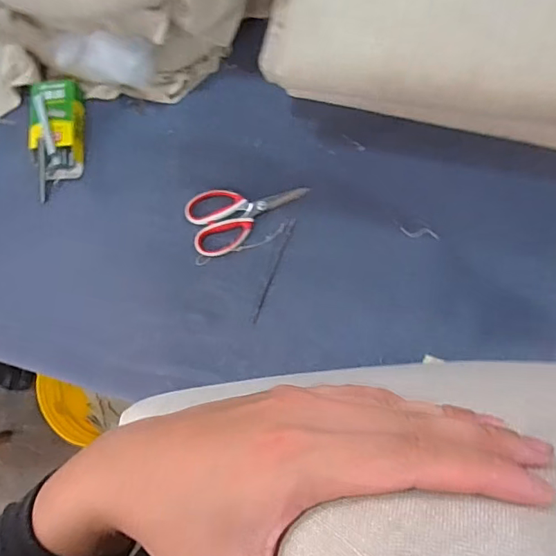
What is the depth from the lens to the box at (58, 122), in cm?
77.3
